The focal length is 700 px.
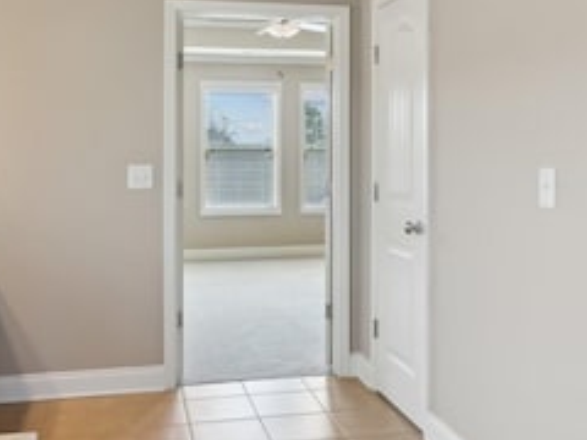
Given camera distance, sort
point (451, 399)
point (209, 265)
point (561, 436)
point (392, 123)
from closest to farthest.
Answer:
point (561, 436)
point (451, 399)
point (392, 123)
point (209, 265)

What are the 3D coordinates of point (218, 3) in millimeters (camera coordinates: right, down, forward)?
(-411, -1197, 3751)

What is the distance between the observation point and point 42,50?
3.59 metres

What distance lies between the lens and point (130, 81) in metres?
3.70

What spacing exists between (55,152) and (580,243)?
2643mm

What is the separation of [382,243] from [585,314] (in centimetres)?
166

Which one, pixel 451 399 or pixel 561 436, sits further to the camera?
pixel 451 399

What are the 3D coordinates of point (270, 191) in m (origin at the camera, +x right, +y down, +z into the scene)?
(-0.29, -0.37, 8.51)

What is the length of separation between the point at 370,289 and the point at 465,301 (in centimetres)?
109

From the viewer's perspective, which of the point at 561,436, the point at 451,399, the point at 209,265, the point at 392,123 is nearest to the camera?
the point at 561,436

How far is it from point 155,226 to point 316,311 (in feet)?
7.25

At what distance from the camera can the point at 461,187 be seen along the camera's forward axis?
9.38ft

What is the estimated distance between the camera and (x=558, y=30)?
2160 mm

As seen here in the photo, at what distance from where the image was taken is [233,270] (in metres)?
7.69

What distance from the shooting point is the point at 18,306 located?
3670 millimetres

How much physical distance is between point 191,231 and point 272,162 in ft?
4.16

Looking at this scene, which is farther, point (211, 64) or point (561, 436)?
point (211, 64)

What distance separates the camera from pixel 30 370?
146 inches

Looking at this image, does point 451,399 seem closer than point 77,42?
Yes

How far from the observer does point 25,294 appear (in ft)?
12.1

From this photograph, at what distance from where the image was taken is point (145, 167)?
12.3 feet

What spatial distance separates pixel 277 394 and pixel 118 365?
867mm

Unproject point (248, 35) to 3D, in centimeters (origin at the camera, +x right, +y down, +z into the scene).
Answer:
(-50, -205, 754)
